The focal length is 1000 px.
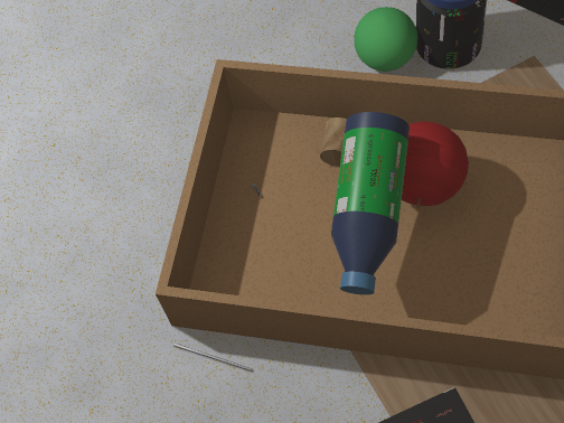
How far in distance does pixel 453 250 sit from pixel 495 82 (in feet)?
0.669

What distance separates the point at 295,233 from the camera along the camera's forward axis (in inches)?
38.97

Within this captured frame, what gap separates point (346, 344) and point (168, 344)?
0.558 feet

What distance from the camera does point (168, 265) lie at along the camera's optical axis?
0.906 metres

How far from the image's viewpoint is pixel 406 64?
1078mm

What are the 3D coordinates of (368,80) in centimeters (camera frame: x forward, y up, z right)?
(98.1, 12.8, 8.5)

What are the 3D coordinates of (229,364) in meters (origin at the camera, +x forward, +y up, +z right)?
(0.933, -0.142, -0.048)

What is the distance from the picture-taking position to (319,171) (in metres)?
1.021

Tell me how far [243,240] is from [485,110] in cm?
27.0

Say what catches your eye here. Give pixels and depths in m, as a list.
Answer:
- bottle (368, 196): 0.873 m
- ball (385, 38): 1.023 m
- jar (451, 9): 0.986 m

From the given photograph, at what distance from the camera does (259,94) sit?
3.405 feet

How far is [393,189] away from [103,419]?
33.8cm

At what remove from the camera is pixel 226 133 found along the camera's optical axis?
1.051m

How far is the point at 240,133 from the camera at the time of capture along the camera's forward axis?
3.454 ft

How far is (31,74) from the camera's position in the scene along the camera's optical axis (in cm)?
112.3
